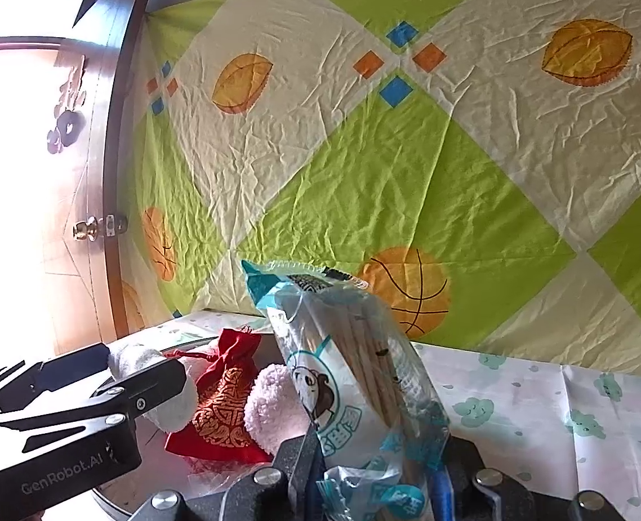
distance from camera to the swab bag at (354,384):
86 mm
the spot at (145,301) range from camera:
864 mm
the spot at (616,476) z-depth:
163 mm
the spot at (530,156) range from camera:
366 mm
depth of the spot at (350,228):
502 mm
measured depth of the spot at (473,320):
447 mm
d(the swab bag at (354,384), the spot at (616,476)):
281 mm
